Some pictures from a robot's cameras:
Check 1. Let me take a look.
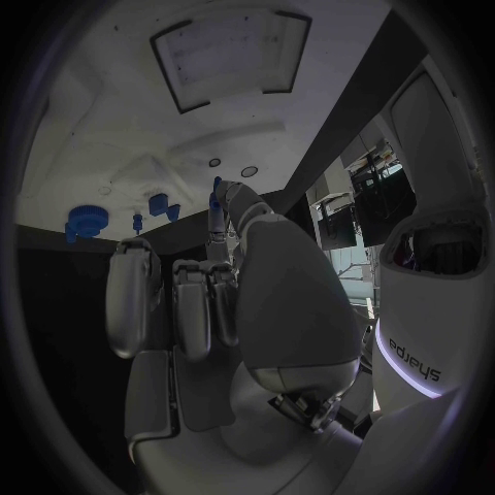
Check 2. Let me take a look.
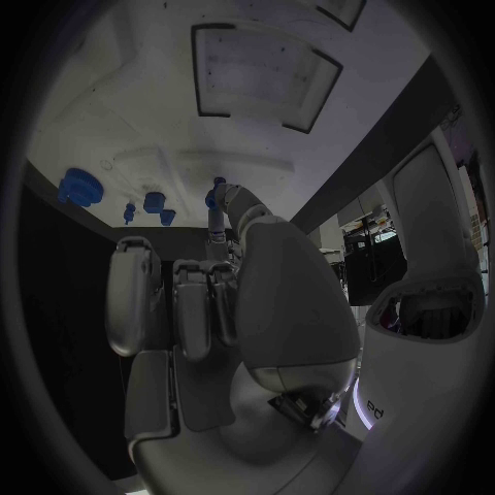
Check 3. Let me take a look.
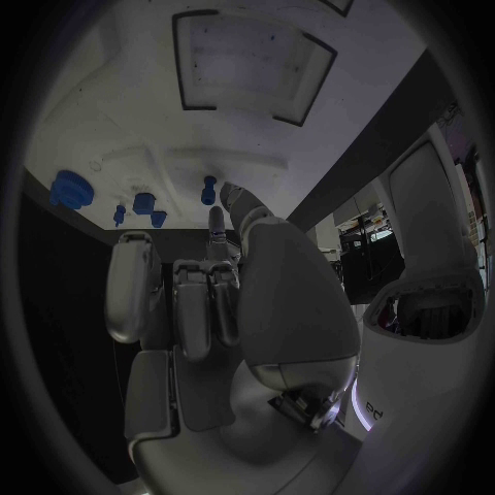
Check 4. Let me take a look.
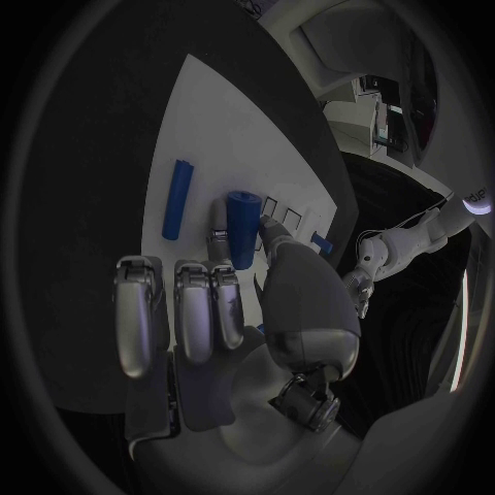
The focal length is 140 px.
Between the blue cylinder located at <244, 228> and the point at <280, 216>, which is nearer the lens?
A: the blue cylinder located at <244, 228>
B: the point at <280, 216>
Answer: A
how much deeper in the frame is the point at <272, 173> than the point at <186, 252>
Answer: 0.024 meters
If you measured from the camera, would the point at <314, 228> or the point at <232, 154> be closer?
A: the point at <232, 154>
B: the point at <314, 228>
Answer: A
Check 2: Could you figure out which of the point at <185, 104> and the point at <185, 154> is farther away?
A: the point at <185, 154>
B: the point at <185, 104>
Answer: A
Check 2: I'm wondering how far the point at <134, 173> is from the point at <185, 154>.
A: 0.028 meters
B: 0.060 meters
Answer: B
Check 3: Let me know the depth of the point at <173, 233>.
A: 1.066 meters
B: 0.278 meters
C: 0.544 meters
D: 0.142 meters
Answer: B
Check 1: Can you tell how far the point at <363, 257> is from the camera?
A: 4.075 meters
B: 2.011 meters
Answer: B
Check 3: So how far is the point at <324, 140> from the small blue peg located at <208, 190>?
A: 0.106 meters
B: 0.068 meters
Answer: A
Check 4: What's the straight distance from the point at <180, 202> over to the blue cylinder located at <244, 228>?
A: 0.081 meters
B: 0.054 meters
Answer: B
